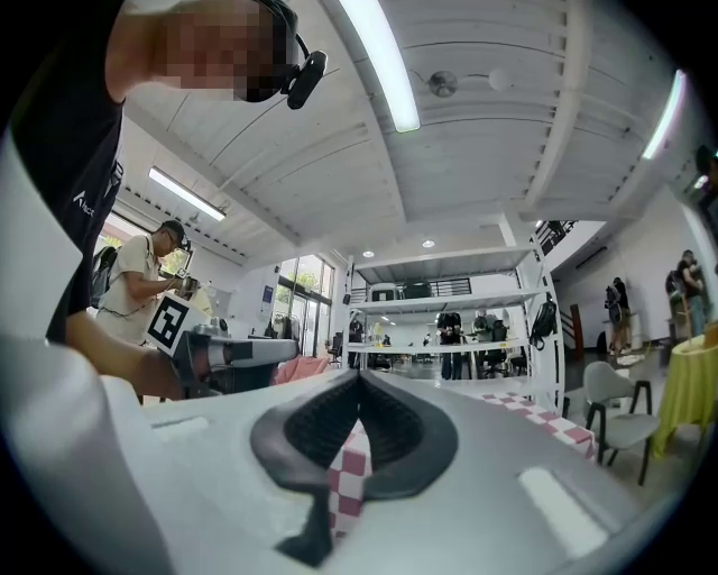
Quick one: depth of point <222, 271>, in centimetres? 330.1 cm.
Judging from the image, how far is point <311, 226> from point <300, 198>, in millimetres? 683 mm.
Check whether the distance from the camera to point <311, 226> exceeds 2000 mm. Yes.
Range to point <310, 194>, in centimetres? 223.2 cm.
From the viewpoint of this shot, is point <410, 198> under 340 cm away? Yes.
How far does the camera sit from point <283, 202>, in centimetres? 234.5 cm.
